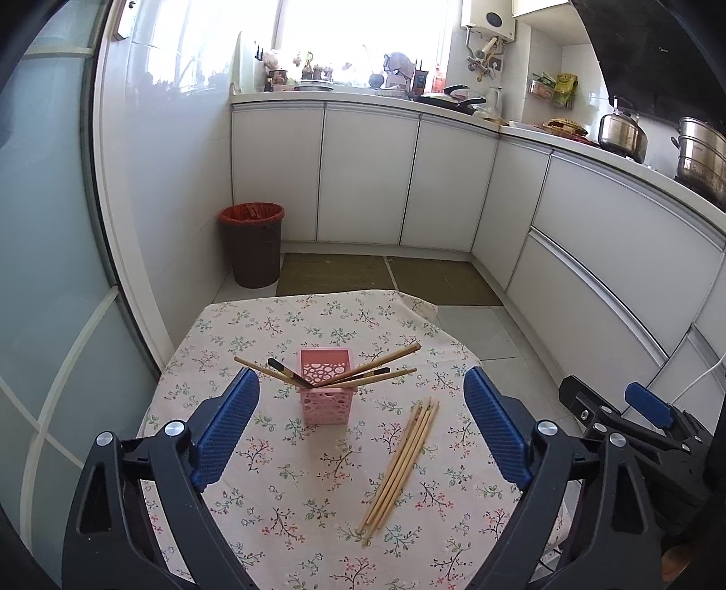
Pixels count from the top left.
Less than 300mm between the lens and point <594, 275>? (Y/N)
N

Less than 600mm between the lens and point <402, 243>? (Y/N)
N

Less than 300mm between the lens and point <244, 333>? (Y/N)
N

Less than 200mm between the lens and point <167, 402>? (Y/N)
N

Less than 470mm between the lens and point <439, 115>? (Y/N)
N

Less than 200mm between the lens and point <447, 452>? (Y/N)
N

